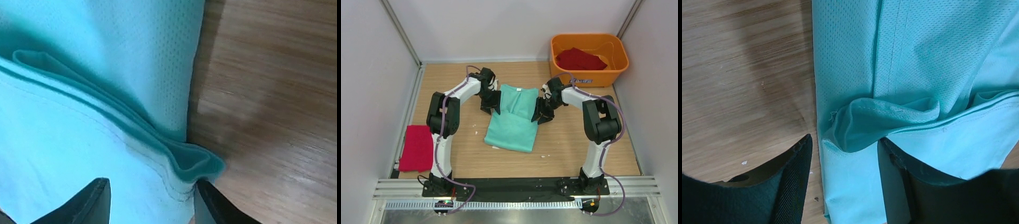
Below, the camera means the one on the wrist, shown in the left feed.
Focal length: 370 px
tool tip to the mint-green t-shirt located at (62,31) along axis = 4.0 cm
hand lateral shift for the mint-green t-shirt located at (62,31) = Left by 3.4 cm
